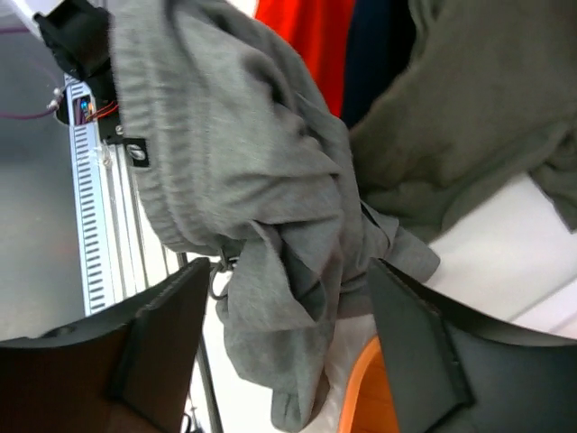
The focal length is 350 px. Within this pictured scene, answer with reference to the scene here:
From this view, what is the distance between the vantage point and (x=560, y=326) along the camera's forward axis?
40.4cm

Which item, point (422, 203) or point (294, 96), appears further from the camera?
point (422, 203)

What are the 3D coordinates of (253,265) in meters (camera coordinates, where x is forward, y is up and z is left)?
(0.267, -0.034, 0.029)

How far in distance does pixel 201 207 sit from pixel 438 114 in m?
0.216

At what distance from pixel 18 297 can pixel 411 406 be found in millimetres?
538

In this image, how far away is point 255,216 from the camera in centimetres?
22.6

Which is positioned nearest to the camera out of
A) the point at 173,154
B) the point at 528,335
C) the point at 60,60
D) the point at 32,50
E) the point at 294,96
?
the point at 528,335

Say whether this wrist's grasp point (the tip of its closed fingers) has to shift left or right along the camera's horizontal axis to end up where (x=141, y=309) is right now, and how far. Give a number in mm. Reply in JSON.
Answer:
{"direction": "left", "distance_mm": 37}

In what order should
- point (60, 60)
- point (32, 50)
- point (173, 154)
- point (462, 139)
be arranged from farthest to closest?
point (32, 50)
point (60, 60)
point (462, 139)
point (173, 154)

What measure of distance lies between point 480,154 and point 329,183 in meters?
0.225

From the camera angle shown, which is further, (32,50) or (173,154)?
(32,50)

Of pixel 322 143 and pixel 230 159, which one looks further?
pixel 322 143

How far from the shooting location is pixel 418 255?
41.5cm

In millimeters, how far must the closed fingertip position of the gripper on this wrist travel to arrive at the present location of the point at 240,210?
85

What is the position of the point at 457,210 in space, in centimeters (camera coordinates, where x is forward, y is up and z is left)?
(42.2, 1.2, -19.8)

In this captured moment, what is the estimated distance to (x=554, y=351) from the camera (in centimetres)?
4.5

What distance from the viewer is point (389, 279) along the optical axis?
0.120 m

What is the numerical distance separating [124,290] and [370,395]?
1.074 ft

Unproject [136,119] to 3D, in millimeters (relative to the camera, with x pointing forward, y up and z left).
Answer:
(197, 57, 87)

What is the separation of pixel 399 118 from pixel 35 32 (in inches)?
18.12

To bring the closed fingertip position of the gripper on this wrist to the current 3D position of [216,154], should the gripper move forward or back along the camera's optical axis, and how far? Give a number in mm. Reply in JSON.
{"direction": "forward", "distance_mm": 61}

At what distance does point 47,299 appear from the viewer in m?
0.458

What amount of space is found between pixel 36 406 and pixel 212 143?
17.1 centimetres

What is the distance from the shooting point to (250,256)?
0.267 meters

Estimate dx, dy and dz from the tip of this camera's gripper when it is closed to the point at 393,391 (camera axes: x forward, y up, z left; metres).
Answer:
(-0.032, -0.038, -0.036)

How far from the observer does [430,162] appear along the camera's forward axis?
1.251ft

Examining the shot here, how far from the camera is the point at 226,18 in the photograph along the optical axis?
0.661ft
